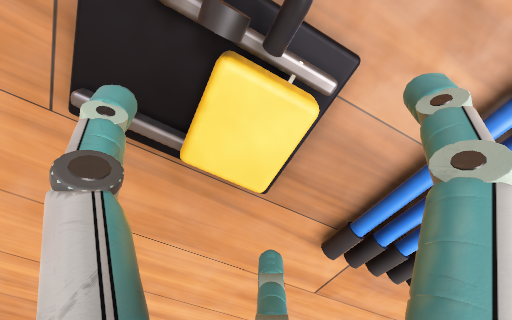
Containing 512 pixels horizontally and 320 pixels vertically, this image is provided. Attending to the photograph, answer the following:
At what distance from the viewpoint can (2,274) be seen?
0.330 metres

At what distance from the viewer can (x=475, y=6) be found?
14.9cm

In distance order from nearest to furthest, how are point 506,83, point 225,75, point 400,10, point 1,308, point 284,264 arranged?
point 225,75 → point 400,10 → point 506,83 → point 284,264 → point 1,308

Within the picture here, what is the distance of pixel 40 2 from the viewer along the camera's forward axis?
0.508 ft

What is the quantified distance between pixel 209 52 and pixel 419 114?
0.128m

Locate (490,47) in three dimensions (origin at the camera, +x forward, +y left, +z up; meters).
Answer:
(0.162, -0.160, 0.077)

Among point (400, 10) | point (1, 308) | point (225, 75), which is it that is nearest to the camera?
point (225, 75)

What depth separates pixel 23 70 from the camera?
0.586ft

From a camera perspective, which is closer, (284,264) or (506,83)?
(506,83)

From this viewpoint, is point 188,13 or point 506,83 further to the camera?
point 506,83

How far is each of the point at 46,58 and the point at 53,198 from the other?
17.3cm

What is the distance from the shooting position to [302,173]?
0.223 metres

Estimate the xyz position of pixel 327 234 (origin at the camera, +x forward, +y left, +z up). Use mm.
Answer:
(267, -81, -84)

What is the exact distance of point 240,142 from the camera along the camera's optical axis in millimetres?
145

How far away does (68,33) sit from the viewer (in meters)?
0.164

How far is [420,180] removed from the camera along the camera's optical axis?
0.666 feet

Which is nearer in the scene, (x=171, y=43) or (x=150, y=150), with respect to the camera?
(x=171, y=43)

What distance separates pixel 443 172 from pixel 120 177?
0.304ft

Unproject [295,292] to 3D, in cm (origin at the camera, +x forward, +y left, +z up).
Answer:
(33.4, -5.6, -18.7)

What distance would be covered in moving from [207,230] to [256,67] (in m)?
0.198

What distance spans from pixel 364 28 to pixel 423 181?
13.4 centimetres

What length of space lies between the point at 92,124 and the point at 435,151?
115 millimetres

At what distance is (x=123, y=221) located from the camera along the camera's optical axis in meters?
0.064
